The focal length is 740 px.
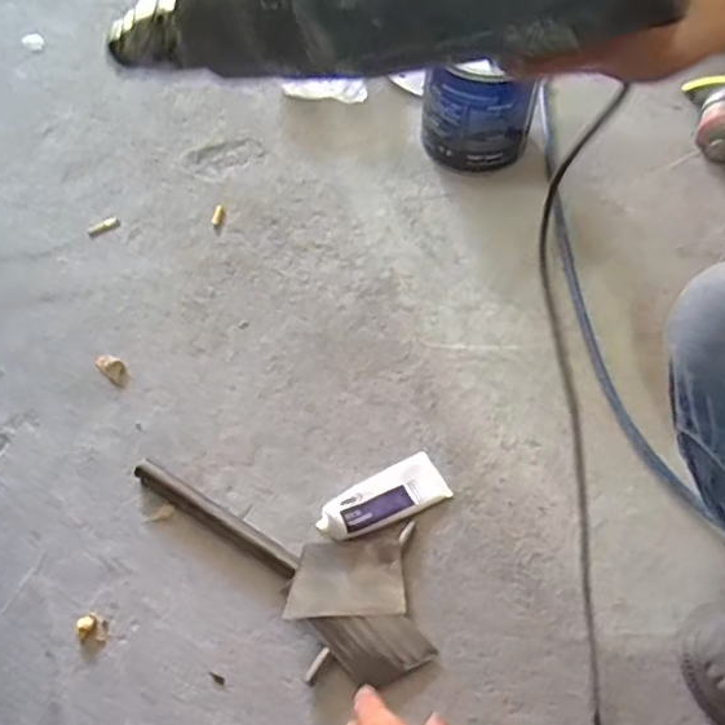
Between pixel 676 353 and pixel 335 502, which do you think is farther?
pixel 335 502

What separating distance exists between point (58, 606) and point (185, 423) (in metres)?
0.223

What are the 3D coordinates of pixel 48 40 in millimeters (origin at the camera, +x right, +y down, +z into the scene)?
(-463, -471, 1126)

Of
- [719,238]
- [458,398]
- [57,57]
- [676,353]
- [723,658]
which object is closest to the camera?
[676,353]

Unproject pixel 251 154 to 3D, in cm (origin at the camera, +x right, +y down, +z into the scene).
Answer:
(-14.8, -27.4, 100.5)

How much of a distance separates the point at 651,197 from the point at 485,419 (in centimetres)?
40.4

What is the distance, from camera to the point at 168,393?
0.841 m

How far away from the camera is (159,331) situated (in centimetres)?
88.1

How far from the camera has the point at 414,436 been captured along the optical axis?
81.0 cm

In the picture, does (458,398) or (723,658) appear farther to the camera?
(458,398)

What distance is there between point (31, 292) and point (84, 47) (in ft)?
1.403

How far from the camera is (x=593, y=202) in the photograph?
3.191 ft

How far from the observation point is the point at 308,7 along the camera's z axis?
0.309 m

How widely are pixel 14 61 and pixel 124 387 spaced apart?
0.585 meters

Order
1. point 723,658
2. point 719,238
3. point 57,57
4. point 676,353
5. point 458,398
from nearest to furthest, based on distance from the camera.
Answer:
point 676,353 < point 723,658 < point 458,398 < point 719,238 < point 57,57

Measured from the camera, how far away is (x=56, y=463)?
800 millimetres

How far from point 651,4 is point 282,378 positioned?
635 mm

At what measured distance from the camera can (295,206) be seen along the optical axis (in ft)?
3.202

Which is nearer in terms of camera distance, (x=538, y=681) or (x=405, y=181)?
(x=538, y=681)

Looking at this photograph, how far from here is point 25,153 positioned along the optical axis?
102.6 cm

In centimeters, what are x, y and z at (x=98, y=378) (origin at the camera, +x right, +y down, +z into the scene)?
(-30.0, 2.0, 85.0)

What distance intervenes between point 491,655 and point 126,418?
0.463m

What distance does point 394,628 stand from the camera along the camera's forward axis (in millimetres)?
689
